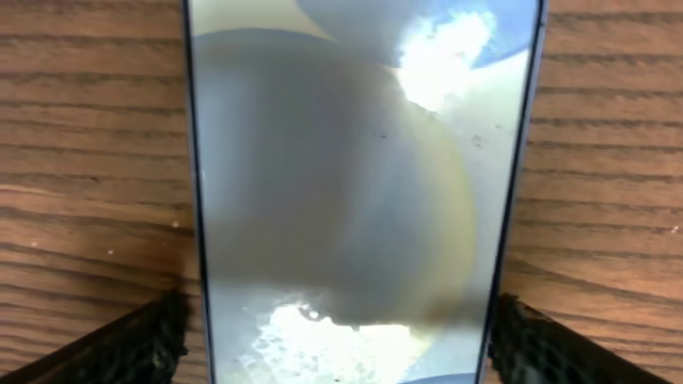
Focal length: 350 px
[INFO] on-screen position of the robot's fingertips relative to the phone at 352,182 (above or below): below
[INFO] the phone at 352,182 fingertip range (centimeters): 3.9
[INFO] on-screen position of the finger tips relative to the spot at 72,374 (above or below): above
